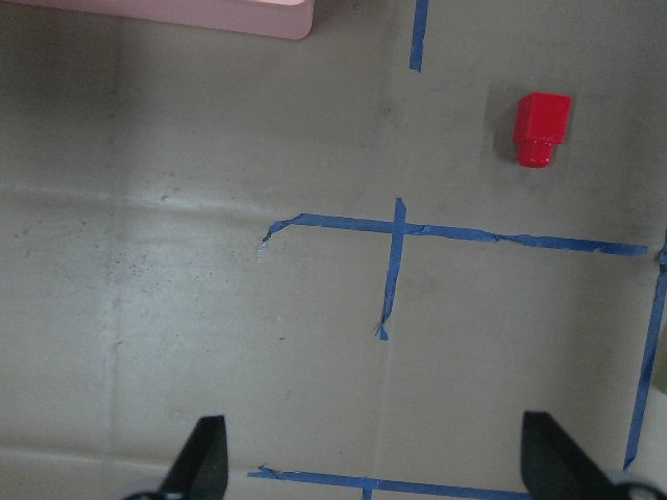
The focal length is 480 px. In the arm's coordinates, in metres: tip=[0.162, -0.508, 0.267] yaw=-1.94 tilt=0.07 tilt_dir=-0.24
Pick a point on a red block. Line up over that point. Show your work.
Red block: pixel (542, 127)
Where the gripper would land: (353, 301)
Offset right in the picture ≈ 0.152 m
Offset up in the picture ≈ 0.142 m
Picture right, in the arm's axes = (cos(yaw), sin(yaw)) = (cos(-1.94), sin(-1.94)) = (-0.361, -0.933)
Picture up, in the arm's axes = (-sin(yaw), cos(yaw)) = (0.933, -0.361)
Move = offset right * picture right + offset up * picture up = 0.152 * (-0.361, -0.933) + 0.142 * (0.933, -0.361) = (0.078, -0.193) m
Target = tip + move = (0.162, -0.508) + (0.078, -0.193) = (0.240, -0.701) m
Length of the move = sqrt(0.078^2 + (-0.193)^2) = 0.208 m
Lined up before moving (within 0.02 m)? 0.208 >= 0.02, so no
